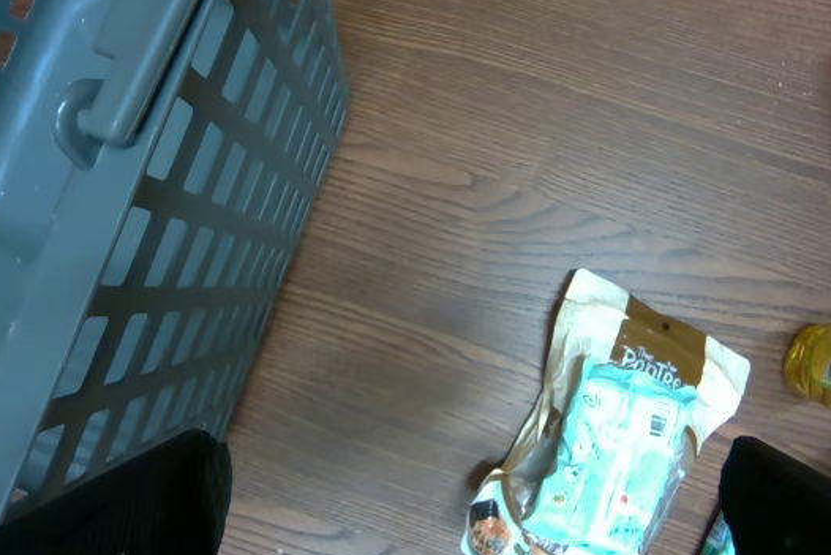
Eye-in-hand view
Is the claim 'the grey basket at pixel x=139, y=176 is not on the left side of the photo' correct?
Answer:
No
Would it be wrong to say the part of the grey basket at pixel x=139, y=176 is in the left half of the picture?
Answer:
No
